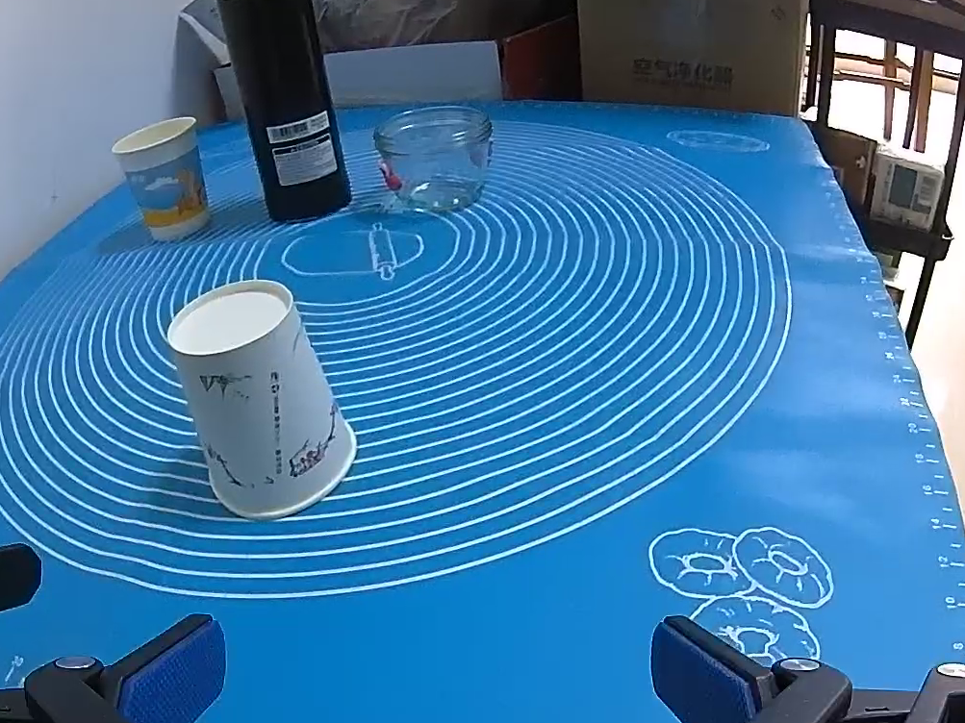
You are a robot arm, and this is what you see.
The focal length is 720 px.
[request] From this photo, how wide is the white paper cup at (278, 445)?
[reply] about 0.054 m
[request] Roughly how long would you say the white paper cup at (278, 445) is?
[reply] about 0.097 m
